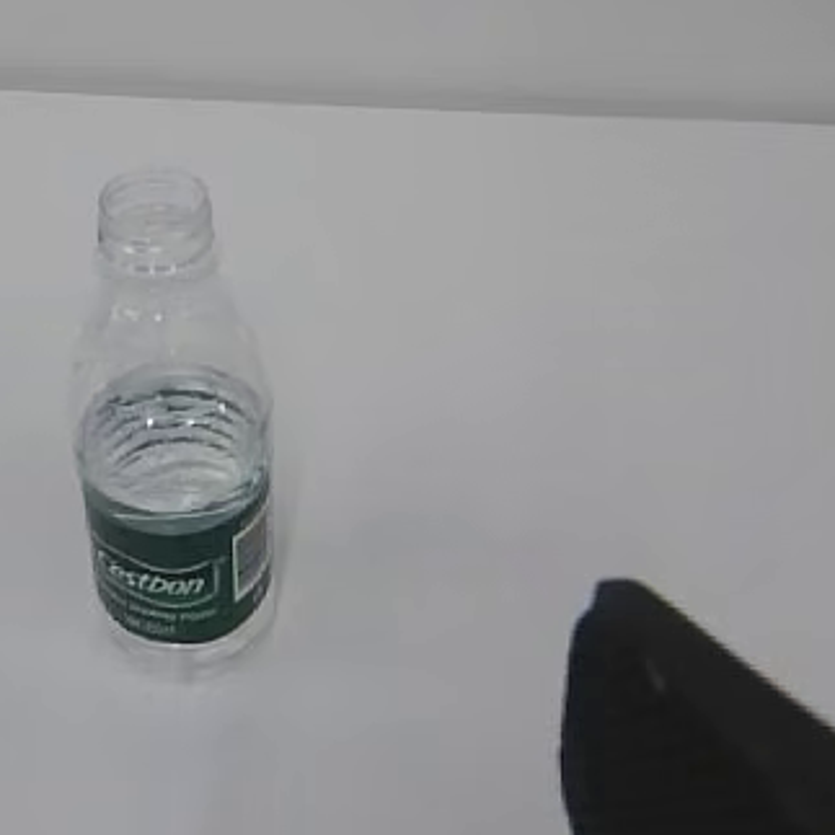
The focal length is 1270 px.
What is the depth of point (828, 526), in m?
0.453
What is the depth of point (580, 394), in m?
0.508
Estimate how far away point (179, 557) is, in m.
0.365
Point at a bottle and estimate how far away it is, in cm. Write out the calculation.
Pixel: (174, 430)
Endpoints: (73, 412), (272, 412)
Size in pixels = 272 − 73 = 199 px
Real size ≈ 5.7 cm
Depth = focal length × real size ÷ size in pixels = 1270 × 5.7 ÷ 199 = 36.4 cm
